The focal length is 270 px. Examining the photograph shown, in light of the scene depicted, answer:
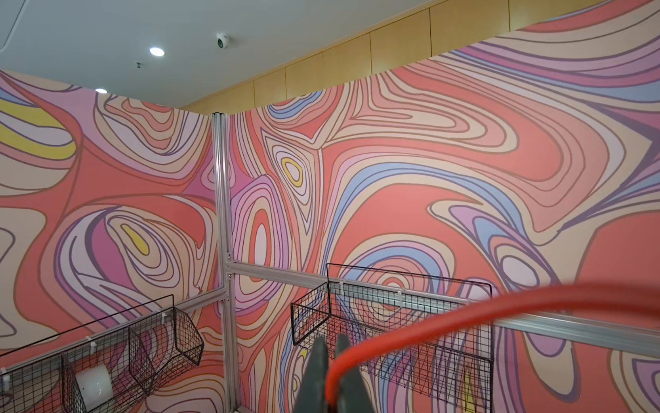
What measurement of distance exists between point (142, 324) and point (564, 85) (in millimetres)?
1058

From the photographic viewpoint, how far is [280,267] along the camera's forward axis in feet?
2.764

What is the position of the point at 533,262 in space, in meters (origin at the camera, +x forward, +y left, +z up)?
(0.500, -0.377, -0.095)

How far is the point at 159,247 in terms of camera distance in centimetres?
77.2

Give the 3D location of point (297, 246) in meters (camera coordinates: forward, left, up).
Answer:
(0.803, 0.098, -0.110)

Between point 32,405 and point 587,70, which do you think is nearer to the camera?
point 587,70

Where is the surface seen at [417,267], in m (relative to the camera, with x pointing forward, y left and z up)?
(0.620, -0.200, -0.130)

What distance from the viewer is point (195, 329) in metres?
0.788

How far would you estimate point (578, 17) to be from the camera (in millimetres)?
442

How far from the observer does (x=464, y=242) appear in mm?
563

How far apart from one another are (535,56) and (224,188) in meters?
0.892

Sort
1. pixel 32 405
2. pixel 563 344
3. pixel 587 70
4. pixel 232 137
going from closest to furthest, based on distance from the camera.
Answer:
pixel 587 70
pixel 563 344
pixel 32 405
pixel 232 137

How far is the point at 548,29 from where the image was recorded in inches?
18.37

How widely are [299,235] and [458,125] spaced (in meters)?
0.496

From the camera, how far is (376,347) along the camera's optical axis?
0.063m

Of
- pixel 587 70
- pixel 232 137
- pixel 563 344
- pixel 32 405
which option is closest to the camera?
pixel 587 70

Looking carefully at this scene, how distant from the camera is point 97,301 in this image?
2.137 ft

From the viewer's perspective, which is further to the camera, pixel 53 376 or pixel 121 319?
pixel 121 319

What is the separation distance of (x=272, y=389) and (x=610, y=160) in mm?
999

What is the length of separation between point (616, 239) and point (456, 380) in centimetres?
38.6

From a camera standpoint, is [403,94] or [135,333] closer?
[403,94]

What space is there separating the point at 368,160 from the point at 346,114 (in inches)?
5.23

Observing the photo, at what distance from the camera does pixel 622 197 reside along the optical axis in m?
0.429
